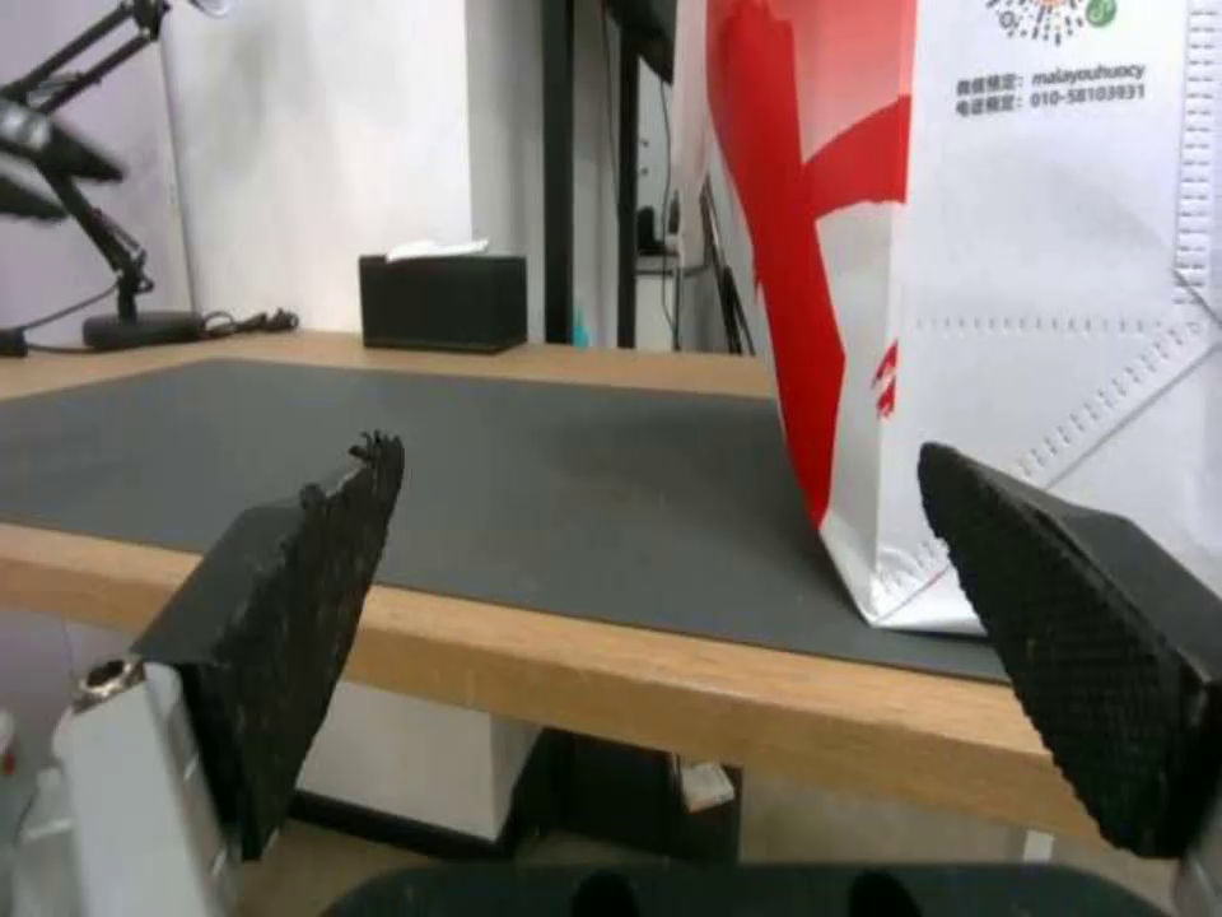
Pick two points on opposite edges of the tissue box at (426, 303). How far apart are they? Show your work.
Real size ≈ 22.6 cm
Edge pixels: (362, 303), (526, 303)
Size in pixels = 526 - 362 = 164 px
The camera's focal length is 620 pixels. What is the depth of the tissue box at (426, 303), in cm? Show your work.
Depth = focal length * real size / size in pixels = 620 * 22.6 / 164 = 85.4 cm
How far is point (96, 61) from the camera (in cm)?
86.5
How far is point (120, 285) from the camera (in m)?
0.883
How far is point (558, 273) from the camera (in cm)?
105.8
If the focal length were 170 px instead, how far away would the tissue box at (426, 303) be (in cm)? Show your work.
Depth = focal length * real size / size in pixels = 170 * 22.6 / 164 = 23.4 cm
